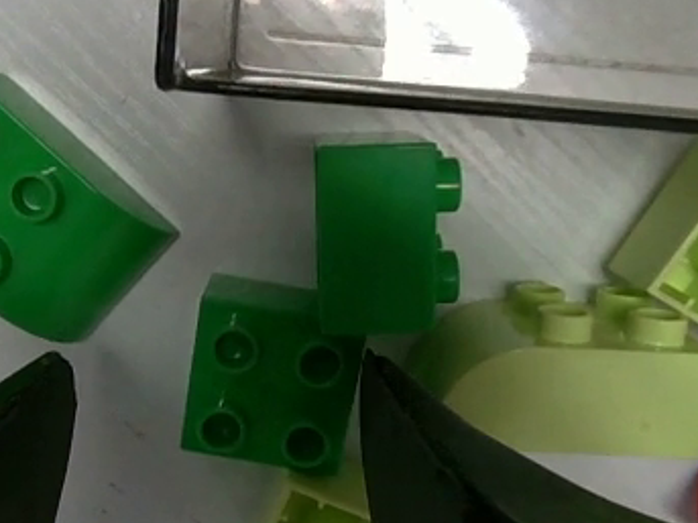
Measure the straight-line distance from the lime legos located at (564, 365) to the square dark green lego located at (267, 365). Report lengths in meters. 0.051 meters.
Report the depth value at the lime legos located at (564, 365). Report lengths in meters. 0.138 meters.
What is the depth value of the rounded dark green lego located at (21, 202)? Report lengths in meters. 0.139 meters.
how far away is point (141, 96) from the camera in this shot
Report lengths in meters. 0.155 meters.
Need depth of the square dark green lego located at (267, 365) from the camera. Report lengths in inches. 5.7 inches.
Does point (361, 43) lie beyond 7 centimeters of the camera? Yes.
